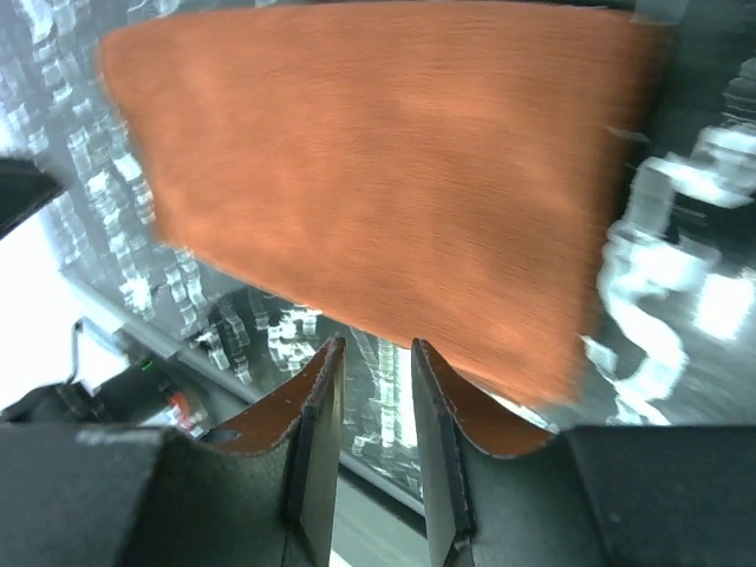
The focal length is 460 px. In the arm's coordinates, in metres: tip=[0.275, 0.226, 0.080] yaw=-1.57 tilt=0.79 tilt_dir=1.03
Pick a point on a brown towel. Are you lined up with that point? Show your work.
Brown towel: at (399, 165)
Going straight down, the gripper lands at: (475, 282)
Offset right in the picture ≈ -0.036 m
Offset up in the picture ≈ 0.043 m
Picture right, in the arm's axes = (cos(yaw), sin(yaw)) = (cos(-1.57), sin(-1.57)) = (0.001, -1.000)
Picture up, in the arm's axes = (-sin(yaw), cos(yaw)) = (1.000, 0.001)
Move = offset right × picture right + offset up × picture up = -0.036 × (0.001, -1.000) + 0.043 × (1.000, 0.001) = (0.043, 0.036) m
New position = tip + move = (0.275, 0.226) + (0.043, 0.036) = (0.318, 0.262) m
Length of the move = √(0.043² + 0.036²) = 0.056 m
Lined up (within 0.02 m)? 0.056 ≥ 0.02, so no
